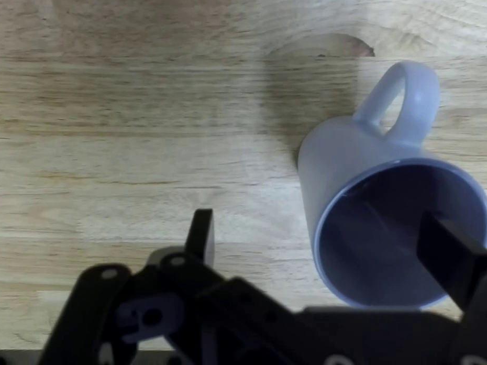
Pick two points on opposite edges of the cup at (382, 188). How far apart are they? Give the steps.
Real span ≈ 12.6 cm
Endpoints: (352, 115), (431, 304)
Apparent span = √((431 - 352)² + (304 - 115)²) = 205 px
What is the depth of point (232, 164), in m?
0.305
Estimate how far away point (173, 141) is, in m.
0.298
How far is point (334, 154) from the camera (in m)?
0.214
